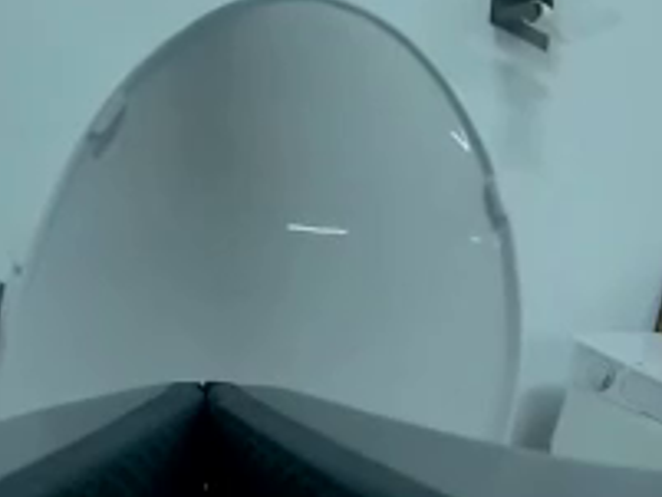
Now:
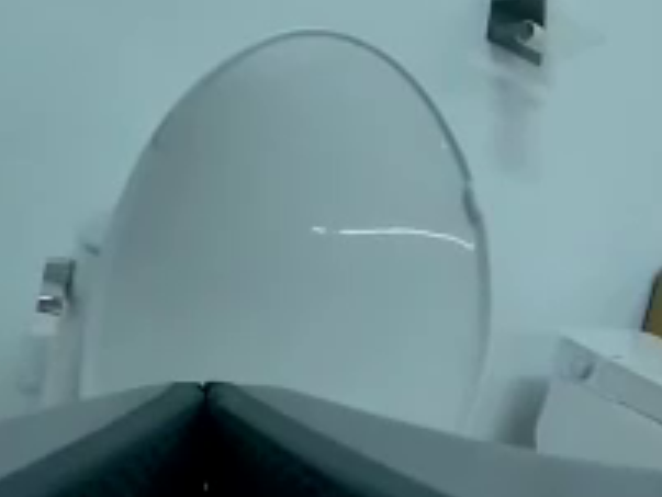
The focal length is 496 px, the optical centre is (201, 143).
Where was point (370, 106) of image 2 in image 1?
[368, 86]
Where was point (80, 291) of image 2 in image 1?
[5, 322]
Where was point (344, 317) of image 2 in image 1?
[341, 348]
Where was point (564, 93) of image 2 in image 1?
[571, 80]
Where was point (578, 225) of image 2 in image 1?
[589, 221]
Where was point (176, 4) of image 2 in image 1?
out of view
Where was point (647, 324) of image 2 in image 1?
[661, 324]
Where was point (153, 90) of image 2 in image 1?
[118, 81]
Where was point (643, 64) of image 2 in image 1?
[651, 49]
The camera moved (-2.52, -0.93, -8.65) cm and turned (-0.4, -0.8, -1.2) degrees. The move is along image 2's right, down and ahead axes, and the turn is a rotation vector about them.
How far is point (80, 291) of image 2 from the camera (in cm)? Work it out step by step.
Same point in image 1: (5, 322)
Lens distortion: too large to triangulate
Estimated depth: about 37.7 cm
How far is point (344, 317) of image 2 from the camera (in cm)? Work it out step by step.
Same point in image 1: (341, 348)
Lens distortion: too large to triangulate
Estimated depth: about 41.0 cm
